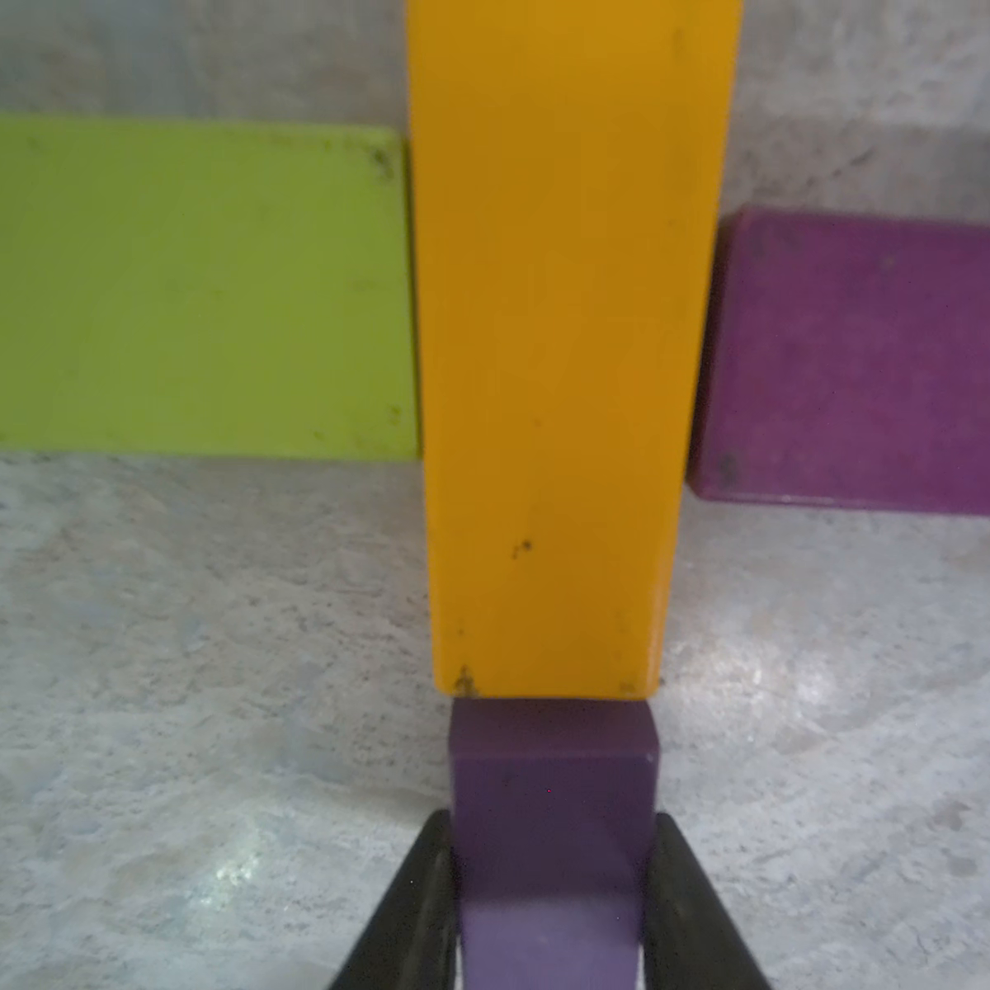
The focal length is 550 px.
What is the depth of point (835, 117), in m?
0.062
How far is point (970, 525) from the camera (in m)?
0.079
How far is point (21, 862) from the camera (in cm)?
9.8
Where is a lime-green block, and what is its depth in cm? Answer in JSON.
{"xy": [66, 283], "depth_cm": 5.4}
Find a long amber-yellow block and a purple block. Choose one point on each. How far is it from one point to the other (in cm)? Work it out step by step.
Long amber-yellow block: pixel (589, 280), depth ≈ 5.4 cm
Purple block: pixel (556, 765), depth ≈ 7.3 cm
Gap in the image plane ≈ 5.2 cm
Depth gap = 7.3 − 5.4 = 1.9 cm
Total distance = √(gap in the image plane² + depth gap²) = √(5.2² + 1.9²) = 5.5 cm
